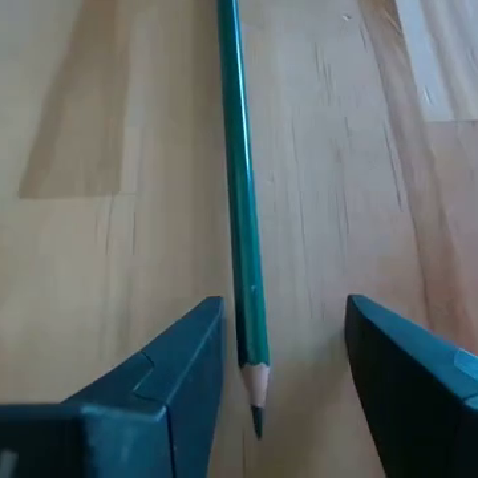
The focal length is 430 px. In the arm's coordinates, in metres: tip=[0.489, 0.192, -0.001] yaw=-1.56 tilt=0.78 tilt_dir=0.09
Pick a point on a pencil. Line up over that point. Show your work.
Pencil: at (251, 331)
Going straight down, the gripper lands at: (292, 312)
Gap right in the picture ≈ -0.010 m
Gap up in the picture ≈ -0.006 m
Picture right, in the arm's axes = (cos(yaw), sin(yaw)) = (cos(-1.56), sin(-1.56)) = (0.011, -1.000)
Picture up, in the arm's axes = (-sin(yaw), cos(yaw)) = (1.000, 0.011)
Move = gap right * picture right + gap up * picture up = -0.010 * (0.011, -1.000) + (-0.006) * (1.000, 0.011) = (-0.006, 0.010) m
New position = tip + move = (0.489, 0.192) + (-0.006, 0.010) = (0.483, 0.202) m
Length of the move = sqrt((-0.006)^2 + 0.010^2) = 0.012 m
Already lined up (within 0.02 m)? 0.012 < 0.02, so yes
